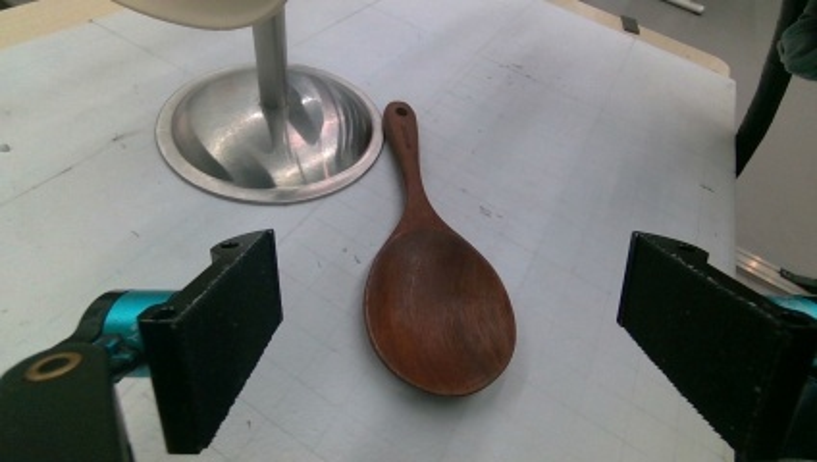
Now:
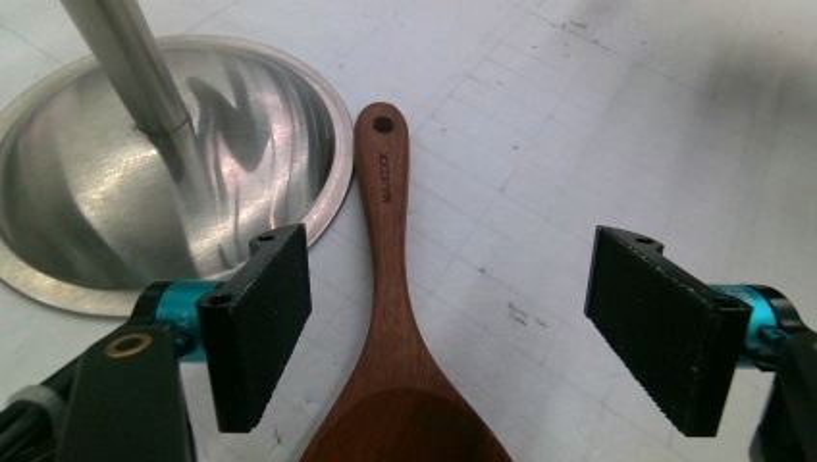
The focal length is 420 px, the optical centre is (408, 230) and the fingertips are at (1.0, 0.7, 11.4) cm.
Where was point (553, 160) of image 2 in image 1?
[503, 138]
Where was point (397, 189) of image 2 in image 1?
[413, 143]
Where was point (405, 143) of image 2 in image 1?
[415, 123]
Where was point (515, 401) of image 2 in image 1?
[487, 249]
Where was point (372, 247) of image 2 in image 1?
[402, 170]
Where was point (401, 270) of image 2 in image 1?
[420, 181]
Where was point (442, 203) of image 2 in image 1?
[438, 156]
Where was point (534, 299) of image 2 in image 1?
[494, 204]
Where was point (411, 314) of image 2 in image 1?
[427, 201]
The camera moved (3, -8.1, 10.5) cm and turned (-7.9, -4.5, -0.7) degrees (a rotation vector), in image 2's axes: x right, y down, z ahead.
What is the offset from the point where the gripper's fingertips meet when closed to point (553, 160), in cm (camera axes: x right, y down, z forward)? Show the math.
Same point in image 1: (503, 138)
Lens distortion: small
With the camera's turn undone = (503, 138) rotated by (7.9, 4.5, 0.7) degrees = (545, 74)
Shift in y = 74 − 160 = -86 px
Pixels from centre = 74 − 230 = -156 px
Depth = (focal length × move down − pixels from centre × move ahead) / shift = (420 × (-8.1) − (-156) × 10.5) / (-86) = (-3402 − (-1638)) / (-86) = -1764 / (-86) = 20.5 cm
Right of the camera = (x − centre x) × depth / focal length = (553 − 408) × 20.5 / 420 = 7.1 cm
Down from the camera = (y − centre y) × depth / focal length = (160 − 230) × 20.5 / 420 = -3.4 cm
Offset = (right, down, depth) − fingertips = (7.1, -3.4, 20.5) − (1.0, 0.7, 11.4) = (6.1, -4.1, 9.1) cm
Between the fingers? no
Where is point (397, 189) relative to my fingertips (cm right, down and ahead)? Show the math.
Same point in image 1: (413, 143)
Lens distortion: small
With the camera's turn undone = (413, 143) rotated by (7.9, 4.5, 0.7) degrees = (448, 80)
Shift in y = 80 − 189 = -109 px
Pixels from centre = 80 − 230 = -150 px
Depth = (focal length × move down − pixels from centre × move ahead) / shift = (420 × (-8.1) − (-150) × 10.5) / (-109) = (-3402 − (-1575)) / (-109) = -1827 / (-109) = 16.8 cm
Right of the camera = (x − centre x) × depth / focal length = (397 − 408) × 16.8 / 420 = -0.4 cm
Down from the camera = (y − centre y) × depth / focal length = (189 − 230) × 16.8 / 420 = -1.6 cm
Offset = (right, down, depth) − fingertips = (-0.4, -1.6, 16.8) − (1.0, 0.7, 11.4) = (-1.4, -2.3, 5.4) cm
Between the fingers? no
